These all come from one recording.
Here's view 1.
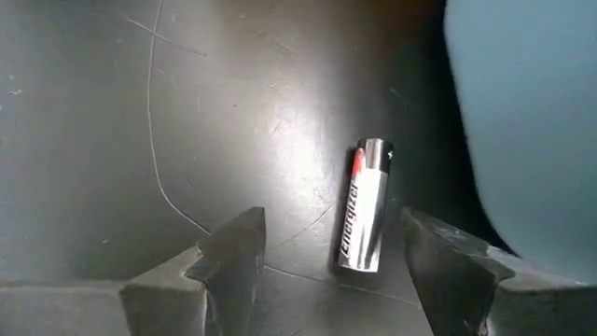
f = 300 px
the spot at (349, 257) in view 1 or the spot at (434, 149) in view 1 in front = spot at (349, 257) in view 1
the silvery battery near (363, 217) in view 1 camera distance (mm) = 117
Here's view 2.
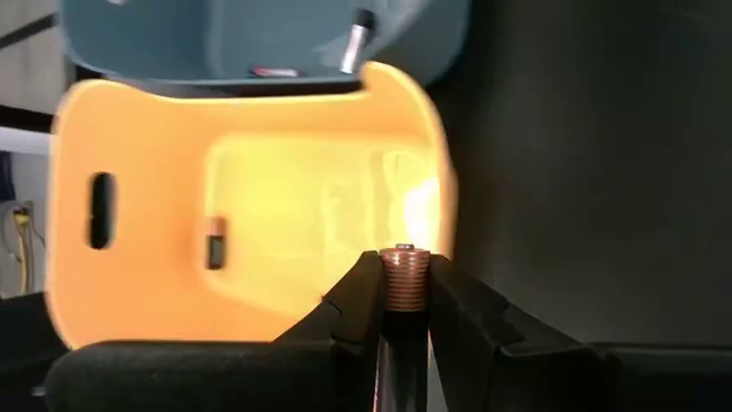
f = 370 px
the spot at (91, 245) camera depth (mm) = 289
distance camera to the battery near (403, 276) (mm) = 98
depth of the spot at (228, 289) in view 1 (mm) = 73
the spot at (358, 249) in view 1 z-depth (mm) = 115
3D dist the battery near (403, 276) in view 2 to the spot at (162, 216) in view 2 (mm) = 307
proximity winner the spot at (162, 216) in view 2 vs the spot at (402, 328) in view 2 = spot at (402, 328) in view 2
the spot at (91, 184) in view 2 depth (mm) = 283
